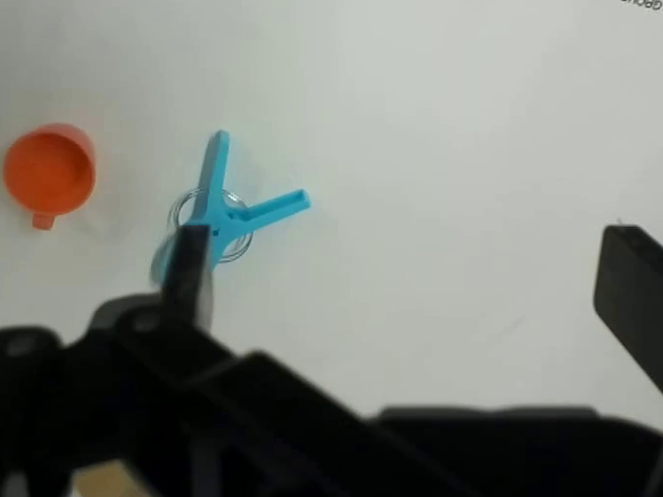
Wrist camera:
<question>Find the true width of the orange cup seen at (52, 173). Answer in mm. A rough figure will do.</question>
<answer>For the orange cup seen at (52, 173), the width is 61 mm.</answer>
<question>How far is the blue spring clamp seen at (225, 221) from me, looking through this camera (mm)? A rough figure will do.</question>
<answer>The depth at the blue spring clamp seen at (225, 221) is 497 mm.</answer>
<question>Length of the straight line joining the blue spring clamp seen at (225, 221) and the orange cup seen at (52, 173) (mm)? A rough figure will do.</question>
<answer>Between the blue spring clamp seen at (225, 221) and the orange cup seen at (52, 173), the distance is 120 mm.</answer>
